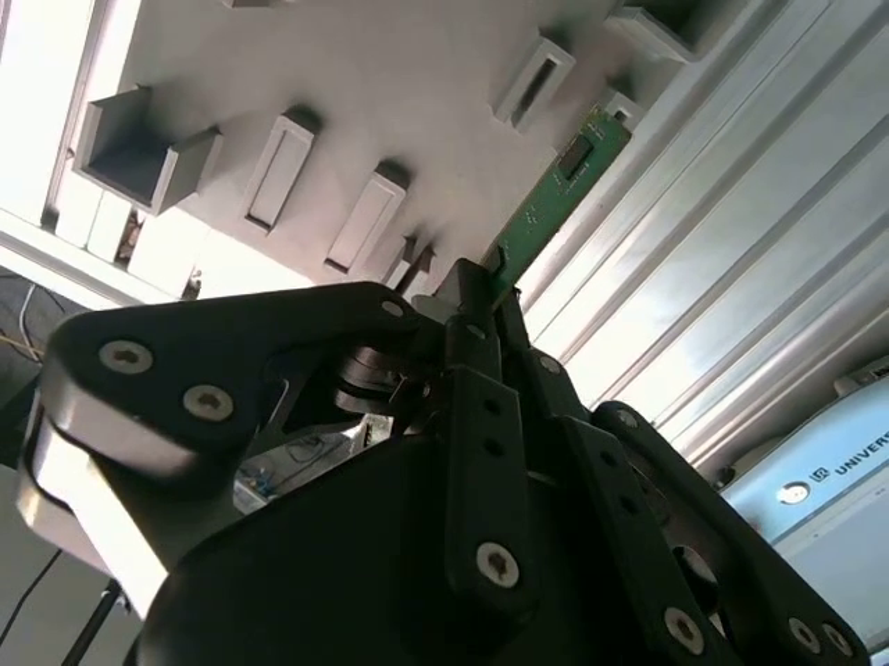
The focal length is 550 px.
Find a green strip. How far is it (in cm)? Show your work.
Location: (570, 179)
Opposite edges: (494, 278), (615, 119)
Apparent size = √((615 - 494)² + (278 - 119)²) = 200 px
Actual size ≈ 5.2 cm
Depth = focal length · actual size / apparent size = 550 · 5.2 / 200 = 14.3 cm
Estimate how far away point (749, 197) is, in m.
0.27
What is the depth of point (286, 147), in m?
0.25
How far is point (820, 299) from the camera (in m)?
0.29
